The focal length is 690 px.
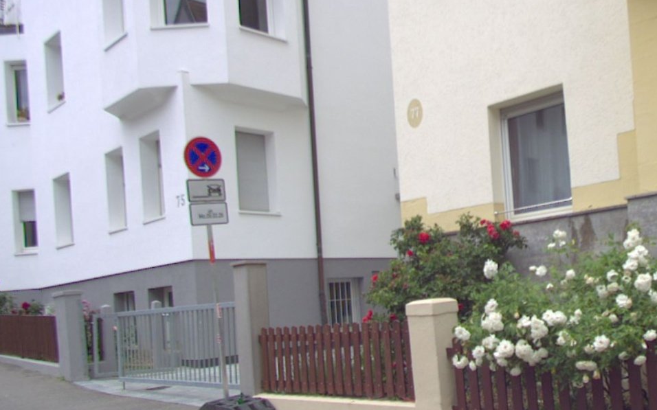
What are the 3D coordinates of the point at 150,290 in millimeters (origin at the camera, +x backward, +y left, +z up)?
(-13965, 3344, -1648)

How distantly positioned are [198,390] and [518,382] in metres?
4.51

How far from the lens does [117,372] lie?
10568 millimetres

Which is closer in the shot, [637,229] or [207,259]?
[637,229]

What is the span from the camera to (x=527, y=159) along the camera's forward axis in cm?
838

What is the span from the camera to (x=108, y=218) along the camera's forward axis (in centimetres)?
1529

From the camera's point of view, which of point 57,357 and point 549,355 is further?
point 57,357

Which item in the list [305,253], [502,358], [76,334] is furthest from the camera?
[305,253]

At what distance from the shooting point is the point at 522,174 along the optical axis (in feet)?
27.4

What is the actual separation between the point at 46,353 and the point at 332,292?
5.25 meters

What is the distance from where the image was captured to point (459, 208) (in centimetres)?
855

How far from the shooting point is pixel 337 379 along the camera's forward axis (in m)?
7.30

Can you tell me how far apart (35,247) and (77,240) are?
121 inches

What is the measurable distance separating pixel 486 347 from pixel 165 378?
25.4 ft

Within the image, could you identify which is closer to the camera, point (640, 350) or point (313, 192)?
point (640, 350)

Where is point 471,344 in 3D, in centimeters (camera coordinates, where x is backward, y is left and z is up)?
(-491, -106, -99)

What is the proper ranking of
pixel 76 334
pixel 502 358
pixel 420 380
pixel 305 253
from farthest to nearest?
pixel 305 253 → pixel 76 334 → pixel 420 380 → pixel 502 358

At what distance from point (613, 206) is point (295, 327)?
347 centimetres

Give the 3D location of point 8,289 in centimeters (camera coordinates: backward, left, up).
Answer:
(-1860, 778, -213)

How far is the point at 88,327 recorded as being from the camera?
12027mm

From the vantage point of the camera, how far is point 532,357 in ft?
14.5

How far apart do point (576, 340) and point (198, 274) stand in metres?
9.30

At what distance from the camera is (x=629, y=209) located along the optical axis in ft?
21.6
